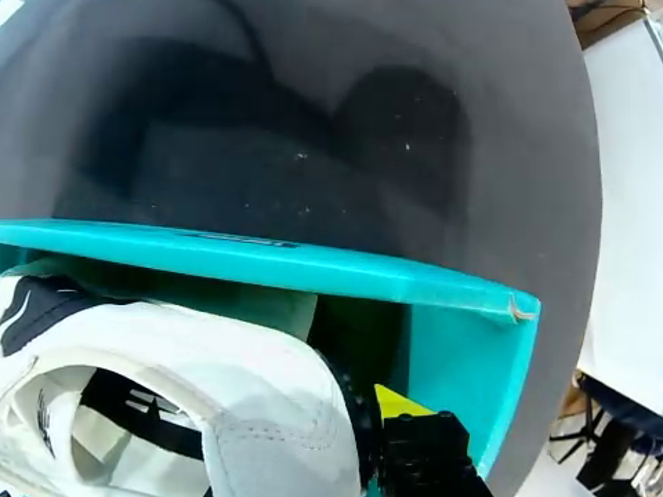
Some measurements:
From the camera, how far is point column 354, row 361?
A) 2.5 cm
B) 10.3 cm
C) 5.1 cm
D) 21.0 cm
D) 21.0 cm
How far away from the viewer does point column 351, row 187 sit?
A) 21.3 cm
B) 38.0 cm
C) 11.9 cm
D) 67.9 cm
A) 21.3 cm
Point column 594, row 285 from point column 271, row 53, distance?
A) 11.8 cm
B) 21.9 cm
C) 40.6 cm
C) 40.6 cm
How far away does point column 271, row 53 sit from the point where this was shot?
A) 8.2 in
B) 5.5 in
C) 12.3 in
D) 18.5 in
A) 8.2 in
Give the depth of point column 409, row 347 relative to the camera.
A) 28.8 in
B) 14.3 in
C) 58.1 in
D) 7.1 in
D) 7.1 in
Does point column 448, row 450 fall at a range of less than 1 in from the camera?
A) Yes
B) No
B) No
